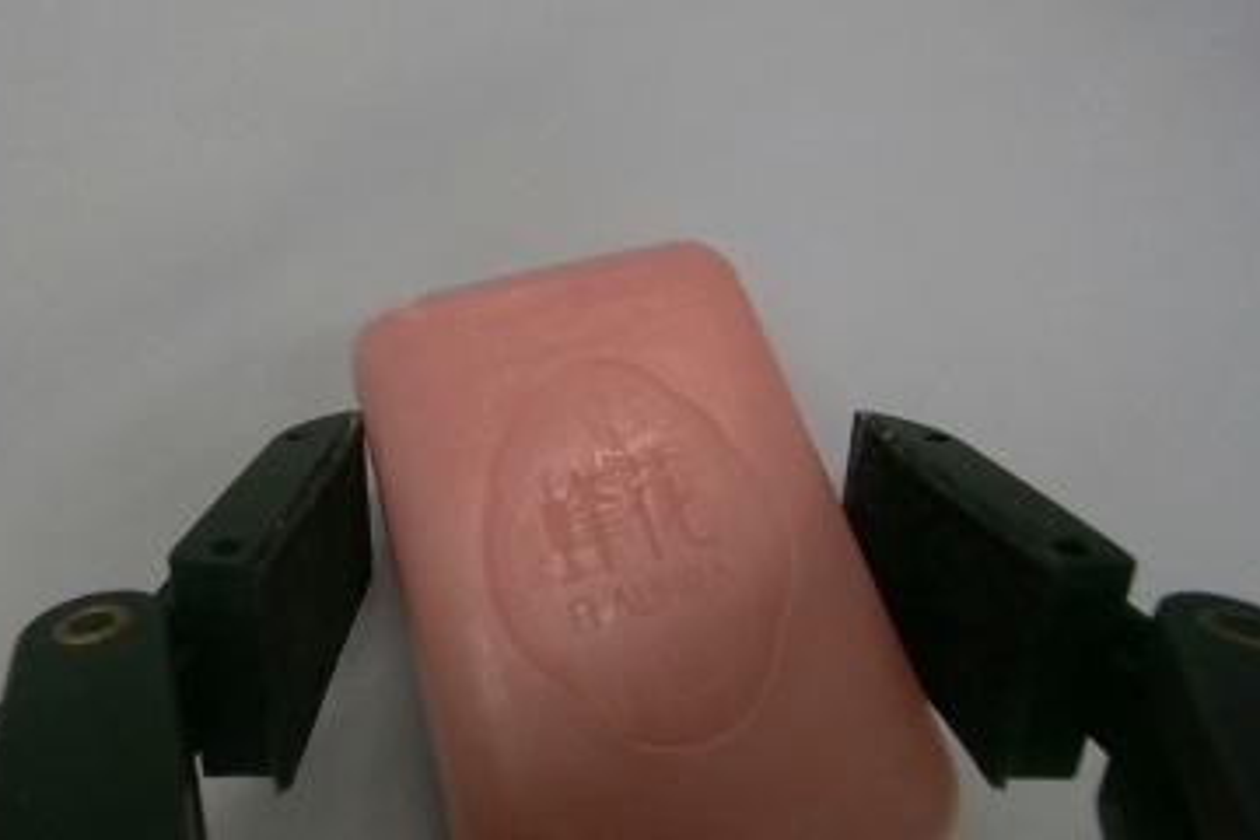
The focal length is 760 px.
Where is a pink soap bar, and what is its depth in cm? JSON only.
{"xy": [670, 691], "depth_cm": 7.8}
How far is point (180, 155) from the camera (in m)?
0.138
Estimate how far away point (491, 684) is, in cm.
7.9
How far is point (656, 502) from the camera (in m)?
0.085
